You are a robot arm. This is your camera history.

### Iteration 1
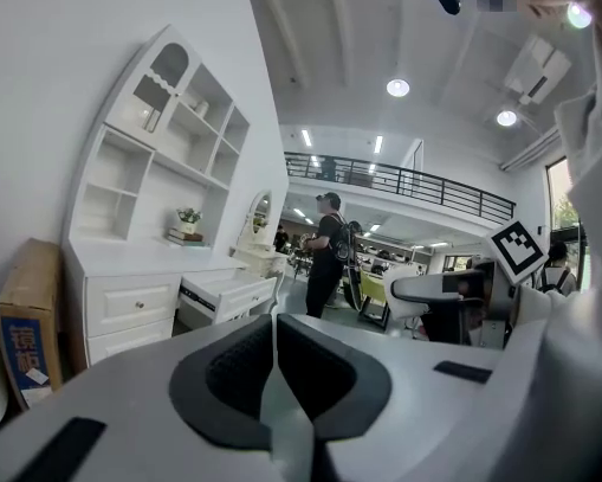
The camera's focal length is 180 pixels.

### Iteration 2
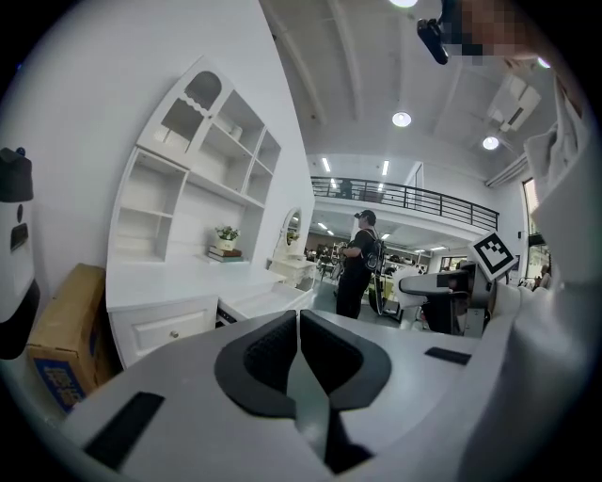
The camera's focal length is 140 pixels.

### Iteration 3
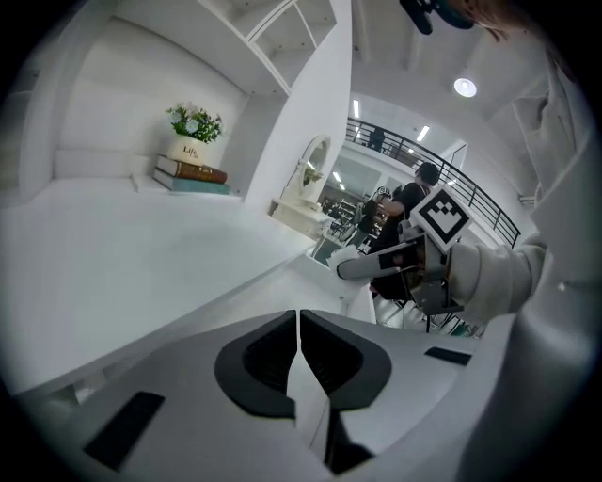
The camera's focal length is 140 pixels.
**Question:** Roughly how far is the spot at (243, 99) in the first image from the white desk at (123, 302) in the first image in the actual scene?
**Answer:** About 1.86 metres

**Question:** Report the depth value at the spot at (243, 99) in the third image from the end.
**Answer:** About 1.37 metres

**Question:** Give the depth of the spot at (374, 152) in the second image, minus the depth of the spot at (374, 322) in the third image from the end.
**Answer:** 1.26 metres

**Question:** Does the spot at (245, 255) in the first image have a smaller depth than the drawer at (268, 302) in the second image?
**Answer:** No

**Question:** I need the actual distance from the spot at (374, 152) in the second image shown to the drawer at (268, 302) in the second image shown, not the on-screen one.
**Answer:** About 5.81 metres

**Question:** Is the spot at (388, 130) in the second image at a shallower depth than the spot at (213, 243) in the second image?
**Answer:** No

